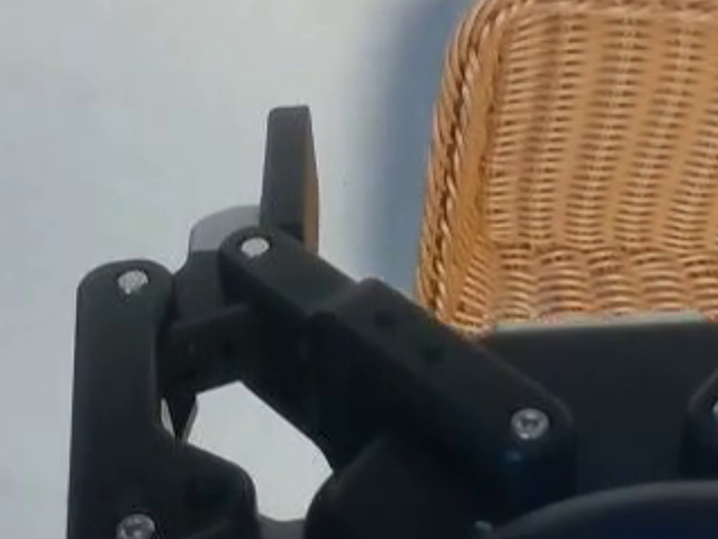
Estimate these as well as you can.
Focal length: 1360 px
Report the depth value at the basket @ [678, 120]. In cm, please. Around 59.1 centimeters.
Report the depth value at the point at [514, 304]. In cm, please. Close to 62.3 centimeters.
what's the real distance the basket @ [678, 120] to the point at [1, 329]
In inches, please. roughly 13.3 inches
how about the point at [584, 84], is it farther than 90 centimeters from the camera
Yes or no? No.
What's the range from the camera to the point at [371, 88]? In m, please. Depth: 0.589 meters.
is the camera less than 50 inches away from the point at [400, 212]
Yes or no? Yes.
